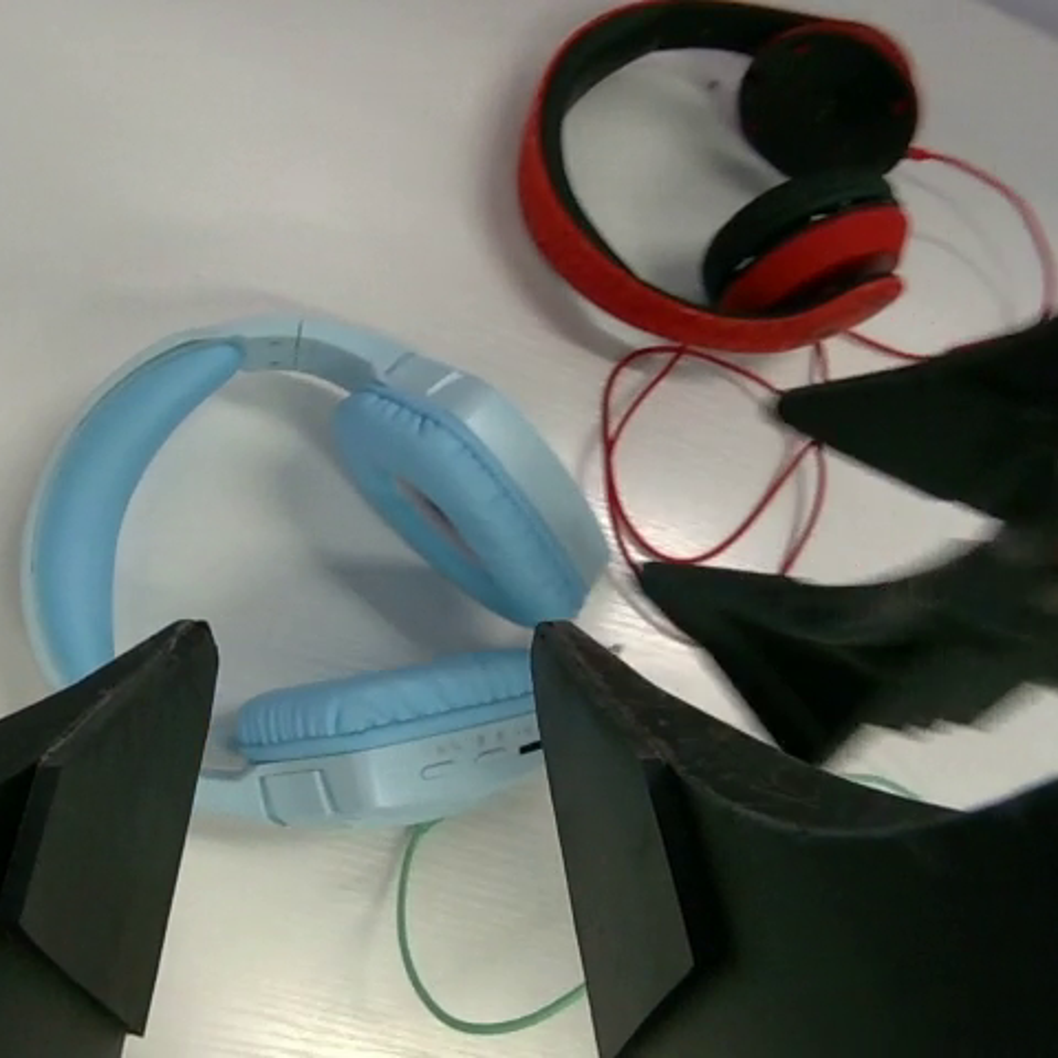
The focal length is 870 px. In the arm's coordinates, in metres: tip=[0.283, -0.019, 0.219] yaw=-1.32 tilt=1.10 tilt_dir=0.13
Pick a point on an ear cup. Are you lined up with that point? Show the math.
Ear cup: at (369, 710)
Going straight down, the gripper lands at: (272, 679)
Offset right in the picture ≈ 0.022 m
Offset up in the picture ≈ -0.013 m
Picture right, in the arm's axes = (cos(yaw), sin(yaw)) = (cos(-1.32), sin(-1.32)) = (0.248, -0.969)
Picture up, in the arm's axes = (-sin(yaw), cos(yaw)) = (0.969, 0.248)
Move = offset right × picture right + offset up × picture up = 0.022 × (0.248, -0.969) + (-0.013) × (0.969, 0.248) = (-0.007, -0.025) m
Goal = tip + move = (0.283, -0.019) + (-0.007, -0.025) = (0.276, -0.044) m
Distance to move = √((-0.007)² + (-0.025)²) = 0.026 m
Lined up (within 0.02 m)? 0.026 ≥ 0.02, so no
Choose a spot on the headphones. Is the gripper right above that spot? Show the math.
Headphones: at (801, 265)
Going straight down, the gripper lands at: (272, 679)
Offset right in the picture ≈ 0.213 m
Offset up in the picture ≈ 0.170 m
Picture right, in the arm's axes = (cos(yaw), sin(yaw)) = (cos(-1.32), sin(-1.32)) = (0.248, -0.969)
Picture up, in the arm's axes = (-sin(yaw), cos(yaw)) = (0.969, 0.248)
Move = offset right × picture right + offset up × picture up = 0.213 × (0.248, -0.969) + 0.170 × (0.969, 0.248) = (0.218, -0.164) m
Goal = tip + move = (0.283, -0.019) + (0.218, -0.164) = (0.501, -0.183) m
Distance to move = √(0.218² + (-0.164)²) = 0.273 m
Lined up (within 0.02 m)? 0.273 ≥ 0.02, so no
